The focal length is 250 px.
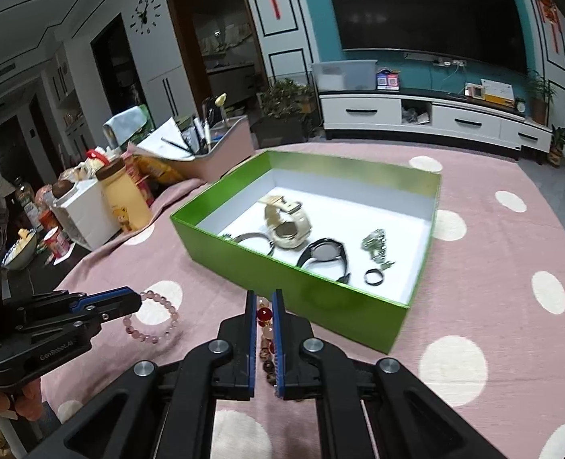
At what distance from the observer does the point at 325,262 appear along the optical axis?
279mm

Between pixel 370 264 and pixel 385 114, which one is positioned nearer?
pixel 370 264

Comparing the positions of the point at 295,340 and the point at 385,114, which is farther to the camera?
the point at 385,114

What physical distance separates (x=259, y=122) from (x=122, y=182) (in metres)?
1.657

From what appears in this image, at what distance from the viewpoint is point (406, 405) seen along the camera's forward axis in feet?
0.152

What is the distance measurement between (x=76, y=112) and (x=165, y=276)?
4175 millimetres

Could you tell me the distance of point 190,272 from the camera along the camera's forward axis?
307mm

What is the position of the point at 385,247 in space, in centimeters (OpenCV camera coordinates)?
(11.7, 2.0, 26.4)

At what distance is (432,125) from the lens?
144.4cm

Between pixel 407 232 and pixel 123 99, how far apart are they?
14.196 ft

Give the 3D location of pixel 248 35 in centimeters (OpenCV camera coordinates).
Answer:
(-47.6, -310.6, 303.9)

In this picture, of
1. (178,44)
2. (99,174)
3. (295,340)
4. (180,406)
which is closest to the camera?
(180,406)

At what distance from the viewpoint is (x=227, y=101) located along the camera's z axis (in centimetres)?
303.9

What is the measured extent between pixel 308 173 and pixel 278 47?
1998 millimetres

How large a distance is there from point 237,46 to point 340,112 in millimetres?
2889

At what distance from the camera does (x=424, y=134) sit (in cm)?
153.4

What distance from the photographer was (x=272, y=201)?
0.297 meters

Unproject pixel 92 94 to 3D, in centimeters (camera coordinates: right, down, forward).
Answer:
(-268.7, -198.6, 237.9)

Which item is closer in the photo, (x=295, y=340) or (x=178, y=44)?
(x=295, y=340)

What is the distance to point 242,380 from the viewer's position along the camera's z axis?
6.3 cm

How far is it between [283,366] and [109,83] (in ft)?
14.082

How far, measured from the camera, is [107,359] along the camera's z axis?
0.674 ft

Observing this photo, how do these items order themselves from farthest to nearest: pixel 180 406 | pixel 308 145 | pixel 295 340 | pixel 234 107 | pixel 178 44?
pixel 234 107 > pixel 178 44 > pixel 308 145 > pixel 295 340 > pixel 180 406
